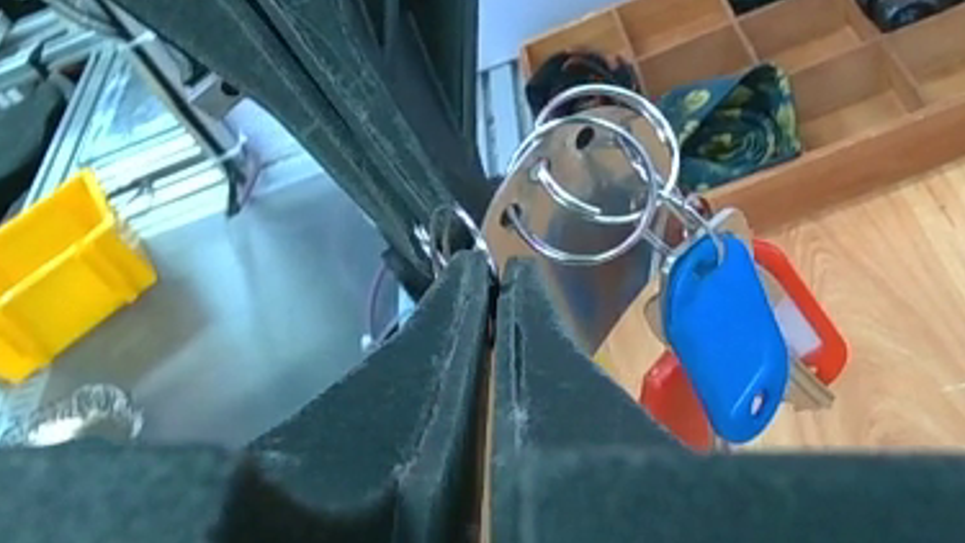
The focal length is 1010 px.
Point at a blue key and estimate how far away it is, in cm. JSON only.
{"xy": [721, 330], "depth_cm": 15.7}
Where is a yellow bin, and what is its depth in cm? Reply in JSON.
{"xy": [42, 279], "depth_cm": 83.4}
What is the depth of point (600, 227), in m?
0.160
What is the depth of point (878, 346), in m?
0.582
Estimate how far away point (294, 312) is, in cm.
79.7
